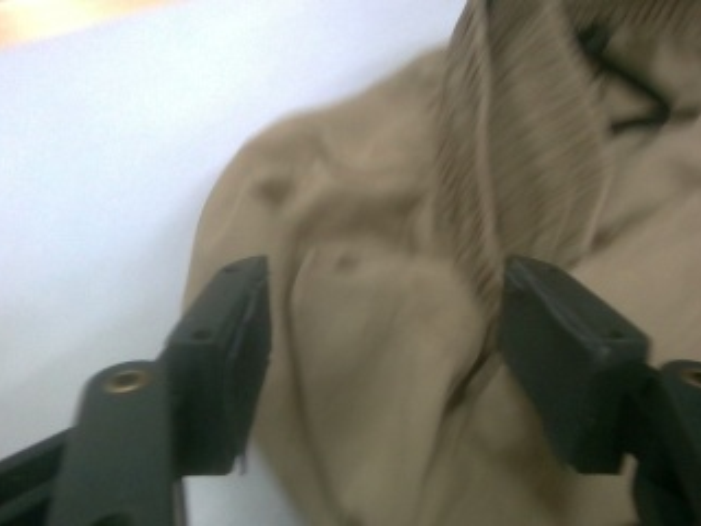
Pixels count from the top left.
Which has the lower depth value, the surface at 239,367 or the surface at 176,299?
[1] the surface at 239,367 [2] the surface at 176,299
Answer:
1
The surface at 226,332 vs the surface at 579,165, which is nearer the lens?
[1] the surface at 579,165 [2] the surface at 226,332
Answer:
2
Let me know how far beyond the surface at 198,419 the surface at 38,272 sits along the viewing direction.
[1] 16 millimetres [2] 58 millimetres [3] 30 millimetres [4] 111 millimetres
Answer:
4
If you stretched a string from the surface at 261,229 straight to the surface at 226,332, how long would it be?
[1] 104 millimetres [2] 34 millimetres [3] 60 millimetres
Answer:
1
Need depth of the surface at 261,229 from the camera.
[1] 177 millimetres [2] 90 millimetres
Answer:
1
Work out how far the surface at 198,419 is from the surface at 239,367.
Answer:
11 millimetres.
